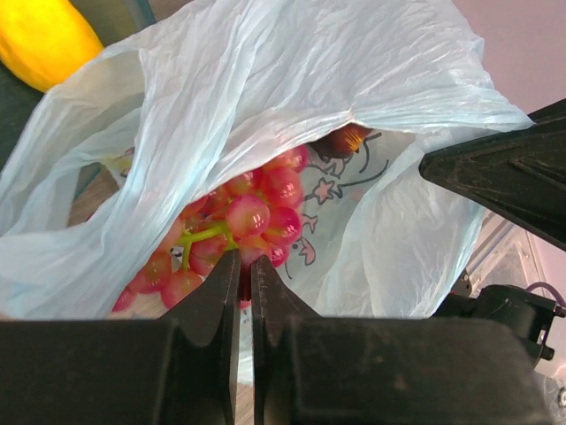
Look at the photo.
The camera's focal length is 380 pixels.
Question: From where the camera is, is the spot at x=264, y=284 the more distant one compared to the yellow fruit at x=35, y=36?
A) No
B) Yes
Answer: A

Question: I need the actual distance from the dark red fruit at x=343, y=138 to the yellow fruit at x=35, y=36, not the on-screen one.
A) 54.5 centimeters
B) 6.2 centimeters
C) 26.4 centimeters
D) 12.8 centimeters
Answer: C

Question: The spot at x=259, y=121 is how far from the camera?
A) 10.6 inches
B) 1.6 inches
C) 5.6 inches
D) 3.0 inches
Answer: C

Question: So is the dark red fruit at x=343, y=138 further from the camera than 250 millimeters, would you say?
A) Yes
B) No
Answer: A

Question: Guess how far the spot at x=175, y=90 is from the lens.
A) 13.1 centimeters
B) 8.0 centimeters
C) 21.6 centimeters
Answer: A

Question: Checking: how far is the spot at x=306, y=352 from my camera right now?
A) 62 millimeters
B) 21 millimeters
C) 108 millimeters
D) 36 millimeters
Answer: D

